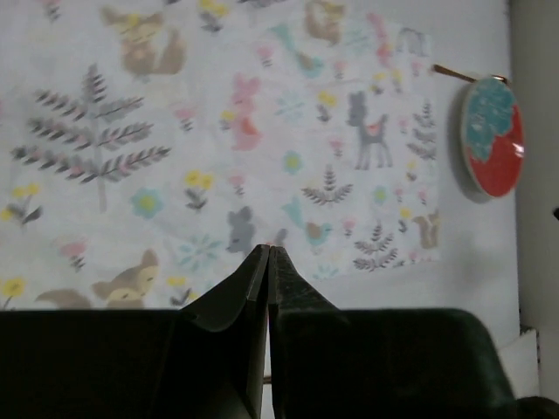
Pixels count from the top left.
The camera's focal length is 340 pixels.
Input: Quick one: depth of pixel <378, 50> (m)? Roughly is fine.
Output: 0.46 m or so.
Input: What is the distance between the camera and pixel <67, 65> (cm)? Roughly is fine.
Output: Roughly 27 cm from the viewpoint.
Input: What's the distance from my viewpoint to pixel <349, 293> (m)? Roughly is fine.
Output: Close to 0.44 m.
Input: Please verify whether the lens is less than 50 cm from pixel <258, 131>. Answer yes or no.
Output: Yes
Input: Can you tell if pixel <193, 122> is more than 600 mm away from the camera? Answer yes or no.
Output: No
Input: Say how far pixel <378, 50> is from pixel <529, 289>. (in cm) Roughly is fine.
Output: 62 cm
